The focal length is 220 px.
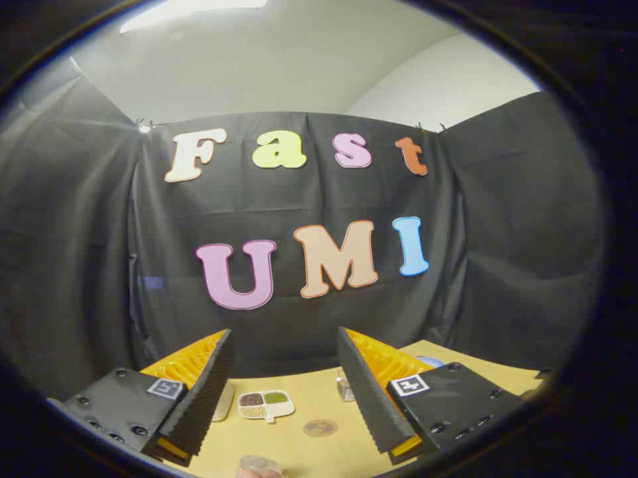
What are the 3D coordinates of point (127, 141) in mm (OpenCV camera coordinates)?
(-894, -572, 630)

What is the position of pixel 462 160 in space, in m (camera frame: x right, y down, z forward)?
(1.037, -0.640, 1.203)

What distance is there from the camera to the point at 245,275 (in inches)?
30.89

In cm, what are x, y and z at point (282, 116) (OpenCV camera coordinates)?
(-16.2, -72.7, 94.6)

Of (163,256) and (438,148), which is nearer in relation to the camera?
(163,256)

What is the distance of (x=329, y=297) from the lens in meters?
0.879

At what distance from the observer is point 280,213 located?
86.5cm

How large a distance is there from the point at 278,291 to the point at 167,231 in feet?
1.721

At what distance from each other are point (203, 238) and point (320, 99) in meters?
2.218

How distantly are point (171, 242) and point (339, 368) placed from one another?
858mm

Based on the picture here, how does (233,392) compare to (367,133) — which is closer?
(233,392)

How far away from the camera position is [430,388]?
0.059m

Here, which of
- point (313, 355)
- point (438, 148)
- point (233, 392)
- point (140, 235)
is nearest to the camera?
point (233, 392)

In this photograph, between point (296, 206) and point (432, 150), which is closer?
point (296, 206)

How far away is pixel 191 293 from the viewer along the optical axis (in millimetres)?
702

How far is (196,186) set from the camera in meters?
0.771

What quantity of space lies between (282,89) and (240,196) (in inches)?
73.16

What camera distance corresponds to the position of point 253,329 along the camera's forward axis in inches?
30.13

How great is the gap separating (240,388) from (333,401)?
1.040 ft

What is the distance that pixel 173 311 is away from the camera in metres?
0.657

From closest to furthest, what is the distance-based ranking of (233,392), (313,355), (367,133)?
(233,392) → (313,355) → (367,133)

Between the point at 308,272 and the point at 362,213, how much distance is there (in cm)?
39.7

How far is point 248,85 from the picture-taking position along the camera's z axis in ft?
5.262
